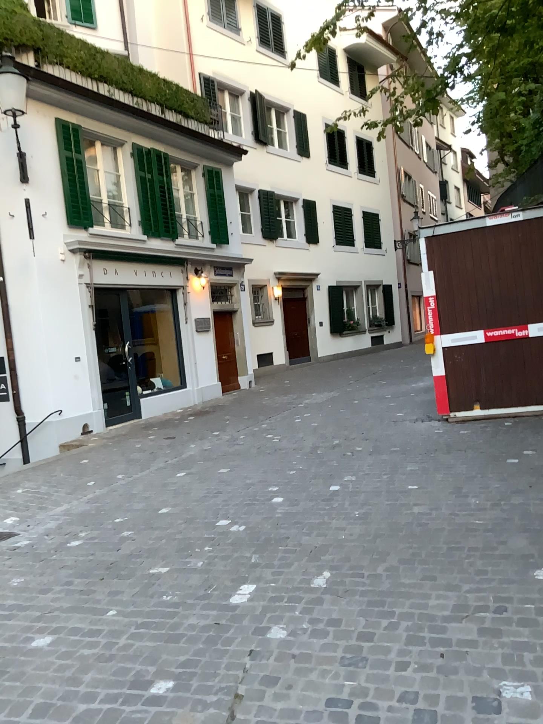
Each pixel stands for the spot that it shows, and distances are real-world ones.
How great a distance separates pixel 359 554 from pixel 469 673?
4.42ft

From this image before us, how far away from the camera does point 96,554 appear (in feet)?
13.7

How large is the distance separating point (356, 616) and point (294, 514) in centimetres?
176

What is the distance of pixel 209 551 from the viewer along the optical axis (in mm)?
3982

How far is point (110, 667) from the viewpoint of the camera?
104 inches

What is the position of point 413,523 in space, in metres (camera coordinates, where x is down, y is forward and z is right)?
(1.14, 4.07, 0.96)

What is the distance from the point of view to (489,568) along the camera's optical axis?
322 cm

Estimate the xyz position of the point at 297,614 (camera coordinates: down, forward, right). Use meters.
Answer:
(1.26, 2.93, 0.13)

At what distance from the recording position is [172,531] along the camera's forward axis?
4.48 m

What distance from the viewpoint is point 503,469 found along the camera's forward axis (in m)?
4.84

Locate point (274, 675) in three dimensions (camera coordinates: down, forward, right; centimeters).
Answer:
(131, 245, 2)

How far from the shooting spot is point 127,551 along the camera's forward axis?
4152 mm

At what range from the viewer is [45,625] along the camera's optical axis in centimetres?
314

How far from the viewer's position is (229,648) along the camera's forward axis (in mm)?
2695
